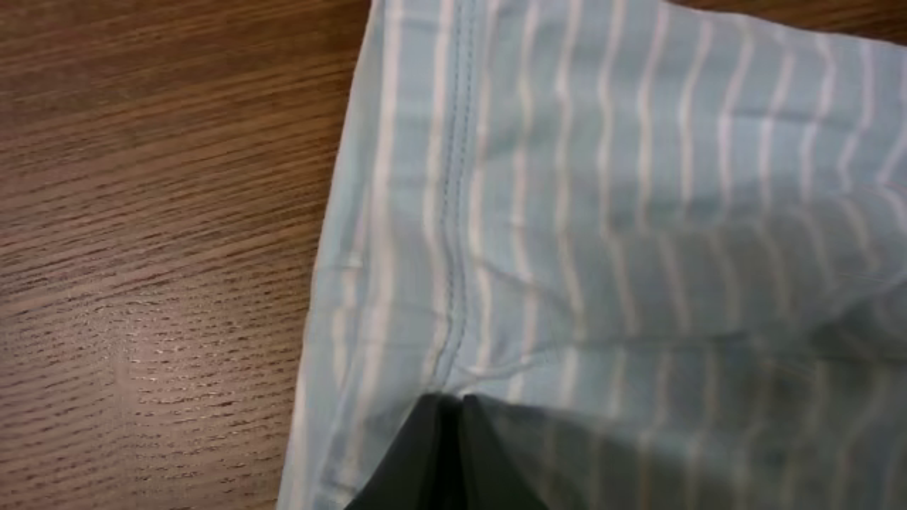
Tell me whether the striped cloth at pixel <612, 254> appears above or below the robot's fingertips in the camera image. Above
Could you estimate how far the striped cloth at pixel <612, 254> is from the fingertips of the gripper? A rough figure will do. Approx. 5 centimetres
